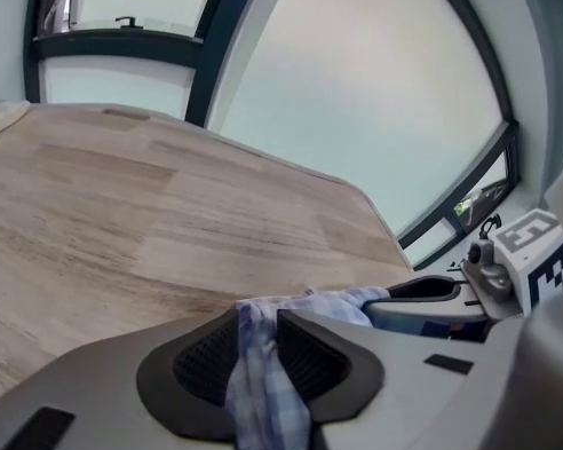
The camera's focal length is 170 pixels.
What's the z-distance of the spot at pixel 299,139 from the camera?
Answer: 74.4 cm
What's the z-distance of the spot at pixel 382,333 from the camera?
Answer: 6.7 cm
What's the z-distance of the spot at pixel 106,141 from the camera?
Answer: 17.4 cm
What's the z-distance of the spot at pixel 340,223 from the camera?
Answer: 32.0 cm
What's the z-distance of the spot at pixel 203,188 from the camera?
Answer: 20.9 cm
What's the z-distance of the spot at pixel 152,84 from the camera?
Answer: 43.5 cm
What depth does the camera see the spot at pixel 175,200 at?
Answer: 17.4 cm
